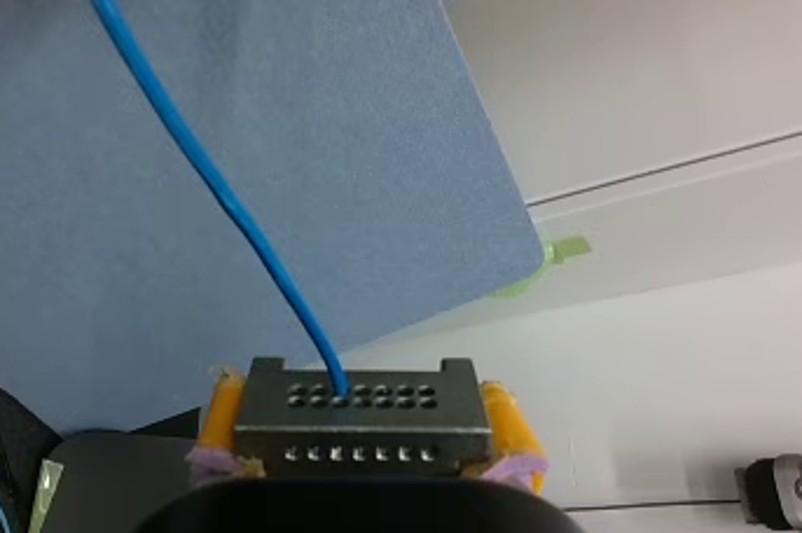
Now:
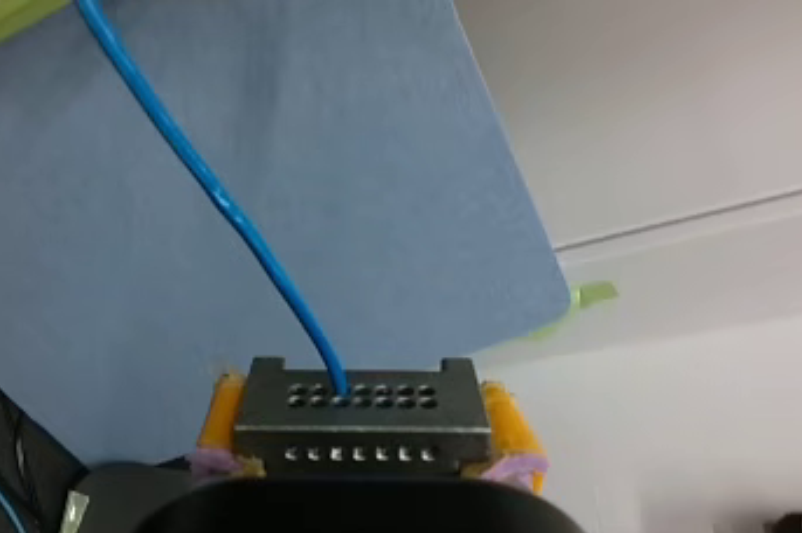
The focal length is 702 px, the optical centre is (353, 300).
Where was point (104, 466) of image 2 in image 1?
[77, 433]
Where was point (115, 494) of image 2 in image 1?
[91, 462]
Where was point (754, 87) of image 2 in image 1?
[726, 34]
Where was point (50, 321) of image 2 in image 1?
[13, 288]
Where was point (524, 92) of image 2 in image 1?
[495, 41]
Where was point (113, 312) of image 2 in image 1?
[79, 277]
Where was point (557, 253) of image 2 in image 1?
[530, 209]
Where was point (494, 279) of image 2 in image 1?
[467, 235]
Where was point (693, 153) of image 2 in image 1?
[665, 103]
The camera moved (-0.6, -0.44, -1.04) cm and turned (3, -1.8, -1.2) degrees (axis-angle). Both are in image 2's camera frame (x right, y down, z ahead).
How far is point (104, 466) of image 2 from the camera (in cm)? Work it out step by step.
Match in image 1: (77, 433)
Lens distortion: small
Without the rotation = (77, 433) rotated by (-3, 1.8, 1.2) degrees = (96, 464)
Shift in x = 96 - 104 = -8 px, too small to triangulate
Depth ≈ 91.1 cm
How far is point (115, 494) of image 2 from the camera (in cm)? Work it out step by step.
Match in image 1: (91, 462)
Lens distortion: small
Without the rotation = (91, 462) rotated by (-3, 1.8, 1.2) degrees = (109, 494)
Shift in x = 109 - 115 = -6 px, too small to triangulate
Depth ≈ 88.8 cm
